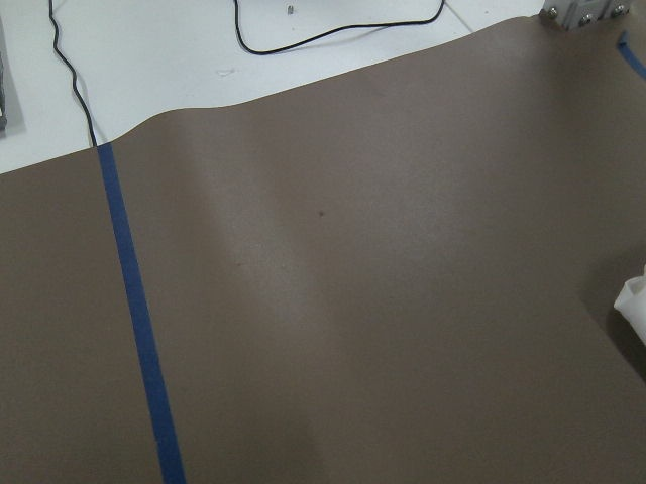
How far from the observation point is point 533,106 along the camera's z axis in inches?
13.44

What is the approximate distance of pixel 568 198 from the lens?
29.9 cm

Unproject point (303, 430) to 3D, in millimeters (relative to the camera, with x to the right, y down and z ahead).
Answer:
(-10, 91, 231)

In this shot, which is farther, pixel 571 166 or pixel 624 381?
pixel 571 166

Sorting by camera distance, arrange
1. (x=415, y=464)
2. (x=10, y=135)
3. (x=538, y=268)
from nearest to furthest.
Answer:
(x=415, y=464)
(x=538, y=268)
(x=10, y=135)

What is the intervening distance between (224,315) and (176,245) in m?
0.058

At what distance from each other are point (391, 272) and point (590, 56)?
255mm

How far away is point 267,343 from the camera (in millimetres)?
254

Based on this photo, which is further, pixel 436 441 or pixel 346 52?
pixel 346 52

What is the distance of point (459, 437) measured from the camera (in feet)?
0.745

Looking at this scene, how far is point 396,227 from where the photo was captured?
29.1cm

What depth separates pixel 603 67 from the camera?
0.361 meters

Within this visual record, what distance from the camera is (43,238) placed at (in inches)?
11.56

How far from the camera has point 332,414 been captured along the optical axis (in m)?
0.234

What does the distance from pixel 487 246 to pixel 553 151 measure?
9.4cm

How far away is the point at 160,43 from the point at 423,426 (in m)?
0.523

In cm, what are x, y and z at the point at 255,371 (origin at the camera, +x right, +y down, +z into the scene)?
(-3.6, 6.7, 24.7)

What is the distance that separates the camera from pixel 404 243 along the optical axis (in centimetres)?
28.5

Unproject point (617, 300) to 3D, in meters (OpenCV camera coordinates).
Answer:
(0.158, 0.030, 0.252)

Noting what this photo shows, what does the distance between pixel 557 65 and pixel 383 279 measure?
23.6 cm

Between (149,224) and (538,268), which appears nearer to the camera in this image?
(538,268)

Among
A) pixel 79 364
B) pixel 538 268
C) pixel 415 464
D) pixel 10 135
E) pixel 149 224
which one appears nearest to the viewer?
pixel 415 464
